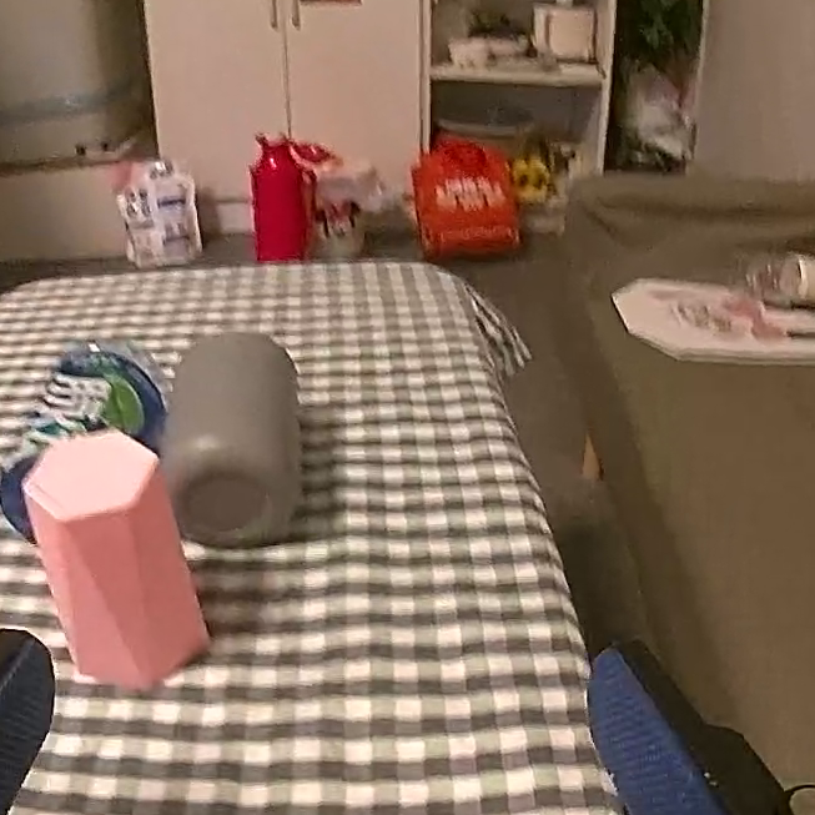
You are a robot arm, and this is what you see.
**Question:** Assuming grippers parked at each side edge of the image and the closer one picks things up, will the left gripper pick up the pink cup?
**Answer:** Yes.

**Question:** If the grey cylinder at [231, 458] is going to bump into the pink cup by moving sideways, it has to move which way in the picture, left or right?
**Answer:** Left.

